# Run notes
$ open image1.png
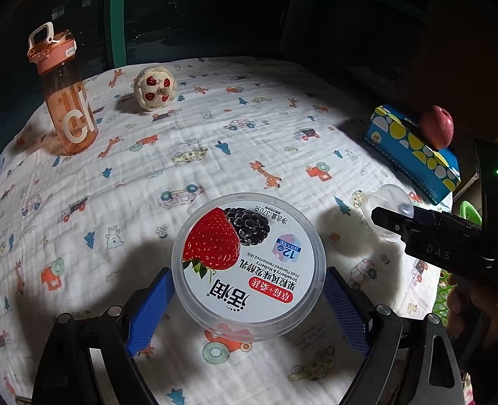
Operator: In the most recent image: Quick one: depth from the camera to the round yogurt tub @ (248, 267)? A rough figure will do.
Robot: around 10 centimeters
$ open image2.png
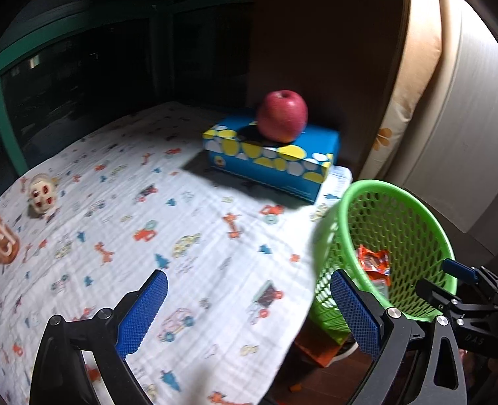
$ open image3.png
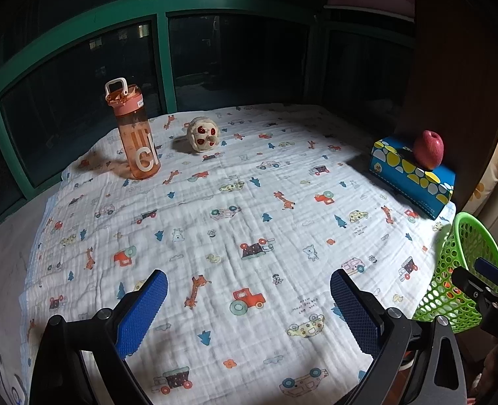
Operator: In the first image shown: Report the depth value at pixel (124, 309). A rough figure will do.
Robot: around 7 centimeters
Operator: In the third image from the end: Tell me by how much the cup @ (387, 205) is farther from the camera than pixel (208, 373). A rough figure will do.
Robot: around 6 centimeters
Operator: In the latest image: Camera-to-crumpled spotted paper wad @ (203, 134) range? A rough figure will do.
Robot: around 46 centimeters
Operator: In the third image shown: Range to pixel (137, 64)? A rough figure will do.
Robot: around 43 centimeters
